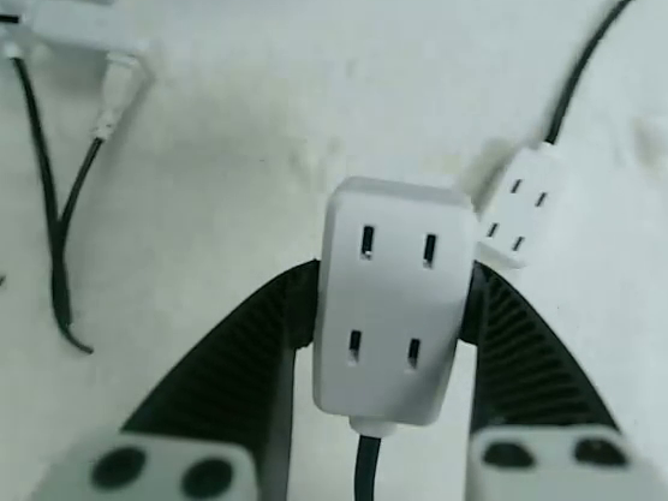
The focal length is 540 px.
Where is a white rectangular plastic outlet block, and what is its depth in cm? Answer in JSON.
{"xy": [391, 309], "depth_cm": 12.3}
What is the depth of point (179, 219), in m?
0.274
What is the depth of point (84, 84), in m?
0.278
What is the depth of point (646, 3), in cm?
23.8
